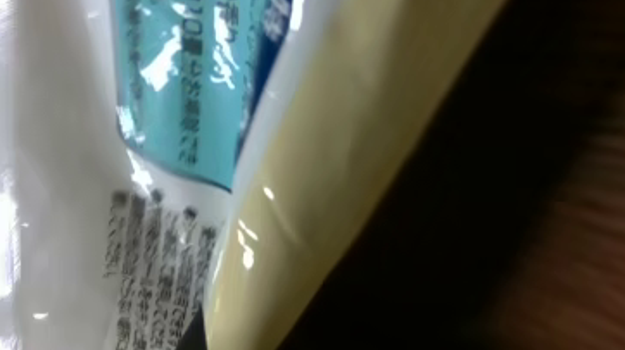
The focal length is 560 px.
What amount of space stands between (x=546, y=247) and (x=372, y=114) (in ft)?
0.081

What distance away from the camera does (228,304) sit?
7.3 cm

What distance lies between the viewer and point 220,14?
78 millimetres

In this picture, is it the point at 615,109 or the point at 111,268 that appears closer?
the point at 615,109

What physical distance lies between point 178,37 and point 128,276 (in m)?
0.053

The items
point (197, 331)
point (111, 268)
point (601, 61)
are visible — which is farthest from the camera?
point (111, 268)

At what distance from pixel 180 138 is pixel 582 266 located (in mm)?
57

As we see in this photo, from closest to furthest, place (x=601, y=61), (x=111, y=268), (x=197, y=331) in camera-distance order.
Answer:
1. (x=601, y=61)
2. (x=197, y=331)
3. (x=111, y=268)

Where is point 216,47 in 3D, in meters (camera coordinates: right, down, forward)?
(-0.014, -0.019, 0.080)

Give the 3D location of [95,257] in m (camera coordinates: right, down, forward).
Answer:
(-0.046, 0.018, 0.115)

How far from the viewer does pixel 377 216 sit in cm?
8.3

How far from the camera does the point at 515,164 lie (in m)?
0.068

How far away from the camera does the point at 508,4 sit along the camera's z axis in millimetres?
62

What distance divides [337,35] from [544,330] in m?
0.042

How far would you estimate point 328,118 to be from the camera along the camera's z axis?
0.066 meters

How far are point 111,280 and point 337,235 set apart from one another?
62 mm

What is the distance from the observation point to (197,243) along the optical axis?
0.329 ft

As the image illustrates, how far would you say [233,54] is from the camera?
7.9 cm

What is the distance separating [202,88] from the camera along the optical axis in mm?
83

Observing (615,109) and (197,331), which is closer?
(615,109)

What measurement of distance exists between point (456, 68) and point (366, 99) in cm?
1.1

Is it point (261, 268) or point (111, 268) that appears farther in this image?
point (111, 268)

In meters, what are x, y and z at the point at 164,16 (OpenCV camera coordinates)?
(-0.023, -0.024, 0.082)
